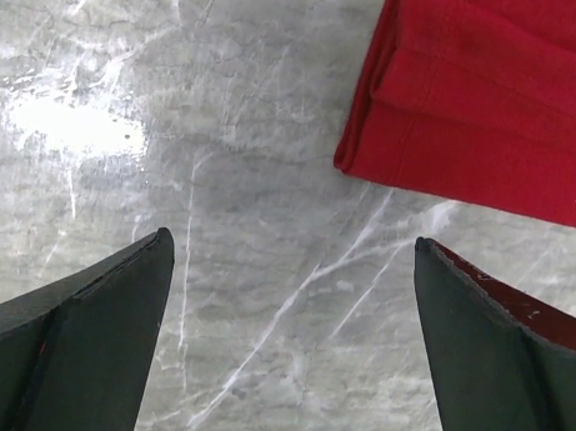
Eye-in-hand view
Question: Sideways, where's the red cloth at 536,81 compared to the fingertips? Roughly is fine.
Answer: Right 96 mm

Question: what depth is the red cloth at 536,81 at
Roughly is fine.
Answer: 196 mm

